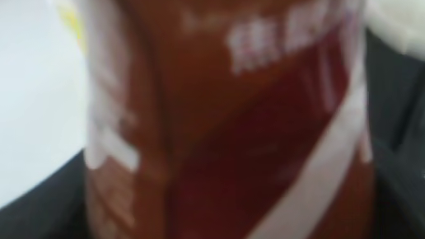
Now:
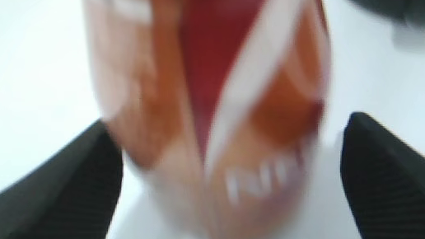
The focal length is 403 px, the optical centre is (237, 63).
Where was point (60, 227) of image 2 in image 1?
on the gripper
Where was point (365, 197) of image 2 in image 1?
on the gripper
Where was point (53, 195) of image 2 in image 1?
on the gripper
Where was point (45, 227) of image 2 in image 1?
on the gripper
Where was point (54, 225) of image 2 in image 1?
on the gripper
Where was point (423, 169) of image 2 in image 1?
on the gripper
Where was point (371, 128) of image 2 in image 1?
on the gripper
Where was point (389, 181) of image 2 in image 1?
on the gripper
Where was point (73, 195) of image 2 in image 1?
on the gripper
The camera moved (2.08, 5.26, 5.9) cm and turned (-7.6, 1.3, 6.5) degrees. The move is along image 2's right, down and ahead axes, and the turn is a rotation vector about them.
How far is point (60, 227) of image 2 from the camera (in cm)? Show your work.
In image 1: it moves with the camera, so can't triangulate
Depth: about 8.3 cm
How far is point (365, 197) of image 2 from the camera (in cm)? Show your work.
In image 1: it moves with the camera, so can't triangulate
Depth: about 10.6 cm
